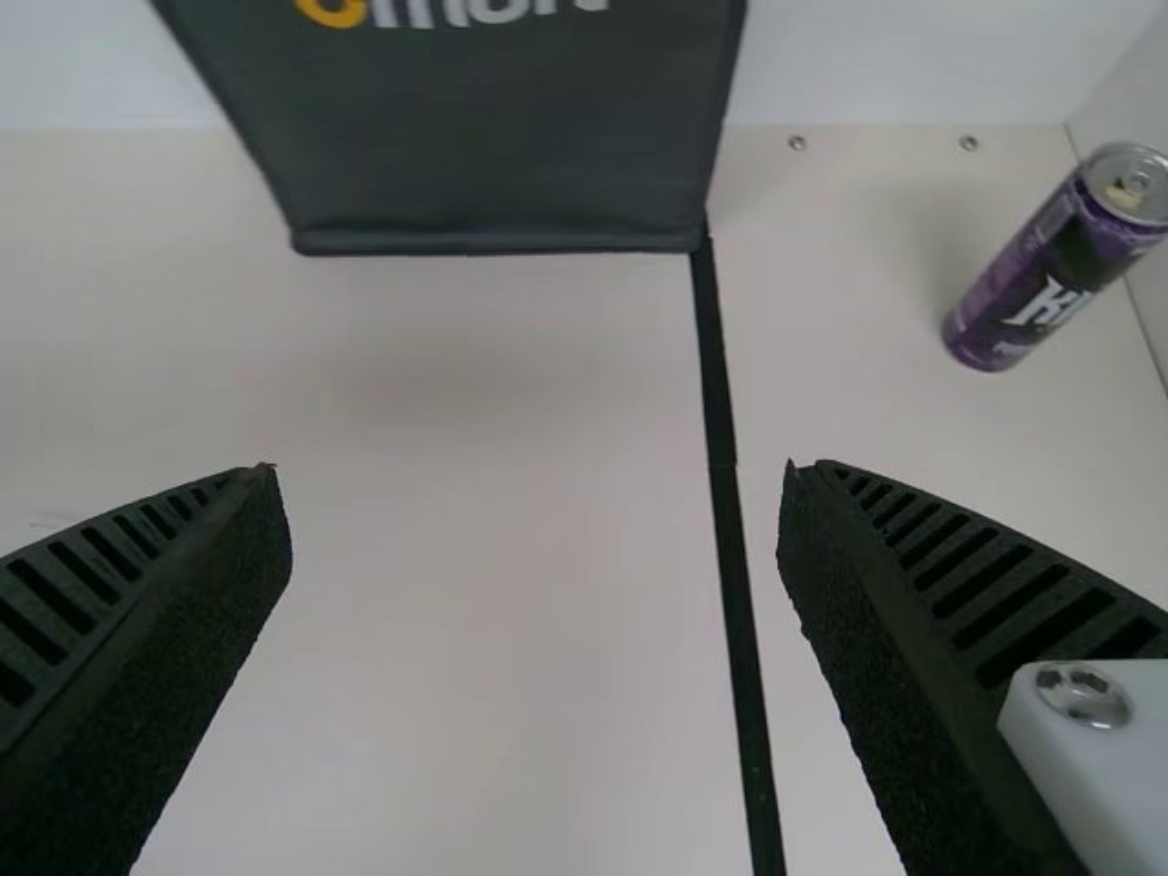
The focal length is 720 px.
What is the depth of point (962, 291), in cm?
51.3
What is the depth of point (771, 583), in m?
0.426
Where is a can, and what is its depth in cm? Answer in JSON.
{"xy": [1105, 218], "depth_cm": 36.2}
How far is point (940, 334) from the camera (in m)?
0.498
